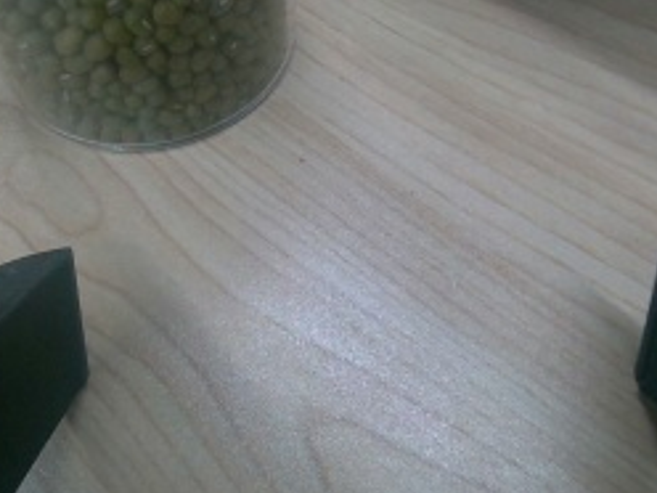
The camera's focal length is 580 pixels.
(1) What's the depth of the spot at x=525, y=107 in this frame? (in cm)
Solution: It's 12.0 cm away.
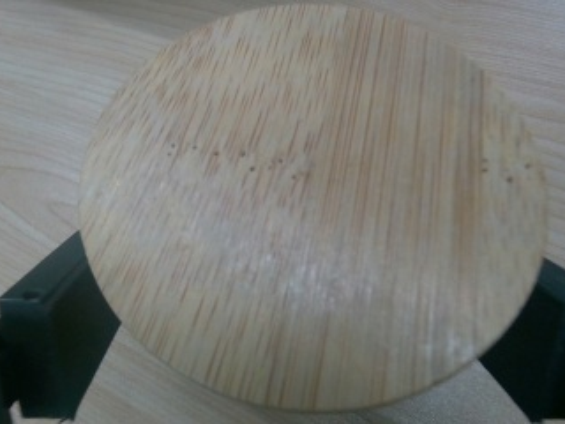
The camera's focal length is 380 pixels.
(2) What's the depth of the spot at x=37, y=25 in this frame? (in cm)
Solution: It's 18.7 cm away.
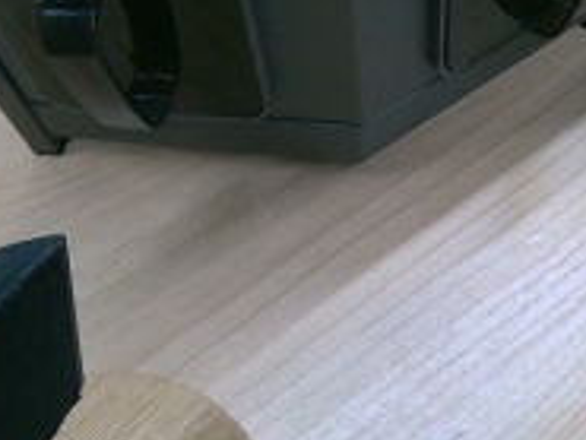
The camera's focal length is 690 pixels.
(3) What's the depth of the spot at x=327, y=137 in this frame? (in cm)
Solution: It's 22.7 cm away.
